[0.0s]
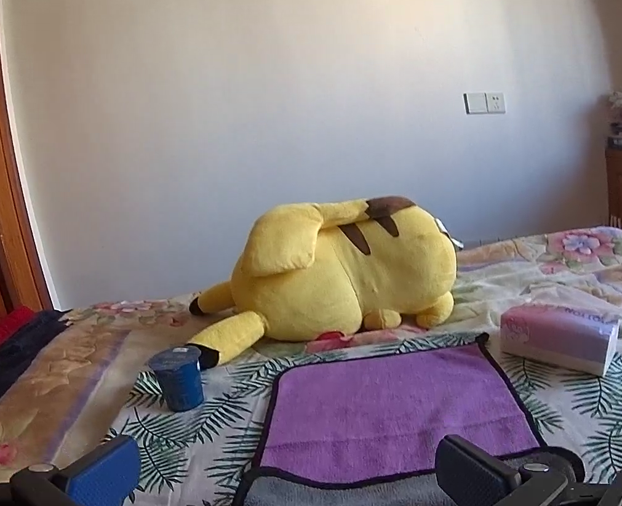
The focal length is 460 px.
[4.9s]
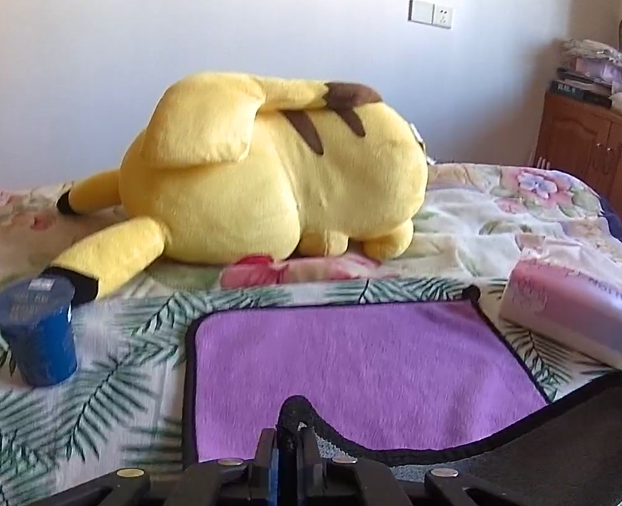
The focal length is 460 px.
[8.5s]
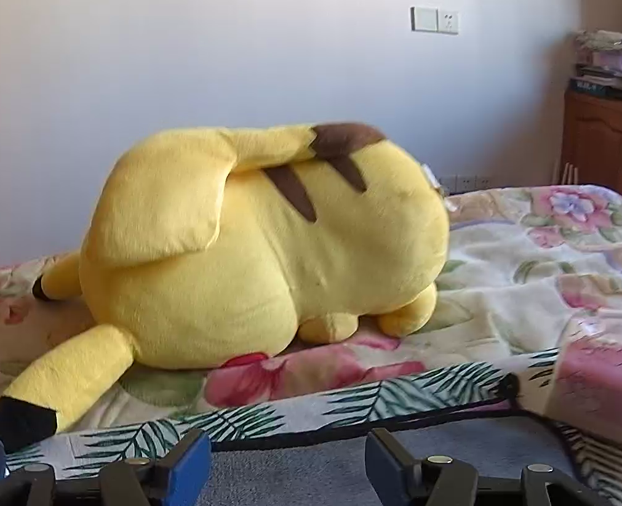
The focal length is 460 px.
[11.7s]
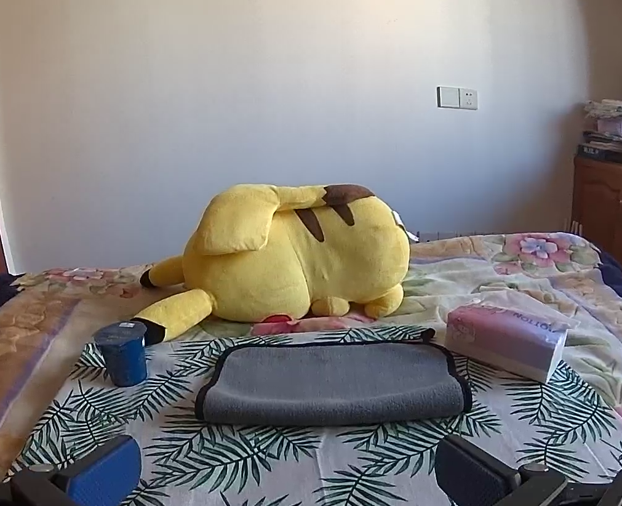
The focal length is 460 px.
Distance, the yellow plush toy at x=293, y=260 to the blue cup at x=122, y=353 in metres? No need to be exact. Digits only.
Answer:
0.3
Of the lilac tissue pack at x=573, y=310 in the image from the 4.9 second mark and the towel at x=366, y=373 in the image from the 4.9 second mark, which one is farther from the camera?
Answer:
lilac tissue pack
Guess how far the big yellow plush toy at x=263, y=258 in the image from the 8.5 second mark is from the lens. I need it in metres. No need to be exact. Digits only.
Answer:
0.4
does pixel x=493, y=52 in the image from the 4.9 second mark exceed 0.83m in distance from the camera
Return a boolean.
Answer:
True
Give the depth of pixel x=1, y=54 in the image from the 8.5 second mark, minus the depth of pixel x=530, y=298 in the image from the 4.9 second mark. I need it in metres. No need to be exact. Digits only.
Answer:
0.7
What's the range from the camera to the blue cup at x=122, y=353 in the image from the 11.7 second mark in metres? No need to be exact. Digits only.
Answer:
0.5
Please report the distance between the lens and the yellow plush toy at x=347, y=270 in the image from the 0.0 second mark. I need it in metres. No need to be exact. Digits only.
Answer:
0.8
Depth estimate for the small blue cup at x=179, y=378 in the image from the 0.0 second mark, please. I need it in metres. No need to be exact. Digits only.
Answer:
0.5
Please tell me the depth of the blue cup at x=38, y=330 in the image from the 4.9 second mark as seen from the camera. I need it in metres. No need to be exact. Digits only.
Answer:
0.3
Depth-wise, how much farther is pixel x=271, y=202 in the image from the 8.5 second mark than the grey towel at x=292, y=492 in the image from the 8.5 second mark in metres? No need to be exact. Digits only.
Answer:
0.2
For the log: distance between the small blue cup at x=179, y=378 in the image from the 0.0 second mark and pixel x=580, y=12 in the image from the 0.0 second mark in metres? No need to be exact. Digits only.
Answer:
2.2
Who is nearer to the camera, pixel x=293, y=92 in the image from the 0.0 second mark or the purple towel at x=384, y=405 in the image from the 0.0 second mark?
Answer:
purple towel at x=384, y=405 in the image from the 0.0 second mark
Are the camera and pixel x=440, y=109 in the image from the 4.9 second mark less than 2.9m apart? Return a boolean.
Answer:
True
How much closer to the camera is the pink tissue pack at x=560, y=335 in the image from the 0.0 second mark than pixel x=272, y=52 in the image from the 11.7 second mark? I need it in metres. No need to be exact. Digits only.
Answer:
1.1
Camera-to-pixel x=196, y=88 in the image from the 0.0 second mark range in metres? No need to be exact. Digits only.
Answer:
1.7
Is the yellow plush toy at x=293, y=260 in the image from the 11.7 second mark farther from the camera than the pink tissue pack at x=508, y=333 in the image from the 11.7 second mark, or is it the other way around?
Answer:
yellow plush toy
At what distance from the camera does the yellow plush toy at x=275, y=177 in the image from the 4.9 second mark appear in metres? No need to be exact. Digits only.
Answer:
0.5
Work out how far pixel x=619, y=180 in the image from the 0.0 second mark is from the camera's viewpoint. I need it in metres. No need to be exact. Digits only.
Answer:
1.7
